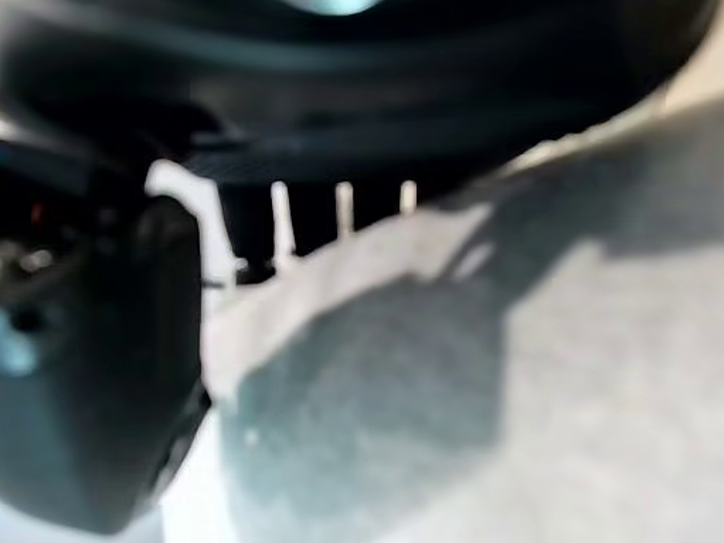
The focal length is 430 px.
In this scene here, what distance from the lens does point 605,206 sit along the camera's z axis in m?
0.062

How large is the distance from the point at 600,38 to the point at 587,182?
21 mm

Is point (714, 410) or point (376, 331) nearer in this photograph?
point (714, 410)

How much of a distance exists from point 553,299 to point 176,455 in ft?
0.270

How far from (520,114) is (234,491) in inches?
3.28

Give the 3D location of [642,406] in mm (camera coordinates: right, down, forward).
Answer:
(34, 16, 51)

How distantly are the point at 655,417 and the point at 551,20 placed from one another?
0.156 ft

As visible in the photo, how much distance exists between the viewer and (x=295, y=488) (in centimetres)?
7.3

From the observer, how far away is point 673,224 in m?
0.056

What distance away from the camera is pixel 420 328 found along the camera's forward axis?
0.070 metres

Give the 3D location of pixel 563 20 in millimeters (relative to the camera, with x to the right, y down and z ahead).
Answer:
(23, -28, 48)

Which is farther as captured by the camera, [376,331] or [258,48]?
[376,331]

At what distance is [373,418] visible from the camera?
0.068 metres

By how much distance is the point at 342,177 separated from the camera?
0.244 ft

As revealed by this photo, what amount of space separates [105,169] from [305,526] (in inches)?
2.48

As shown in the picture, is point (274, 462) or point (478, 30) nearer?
point (478, 30)

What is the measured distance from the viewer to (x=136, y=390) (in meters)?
0.075

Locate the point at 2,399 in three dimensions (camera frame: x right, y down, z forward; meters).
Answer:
(-0.053, 0.019, 0.064)

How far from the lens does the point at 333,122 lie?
0.199ft

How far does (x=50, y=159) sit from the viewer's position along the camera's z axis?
2.34 inches
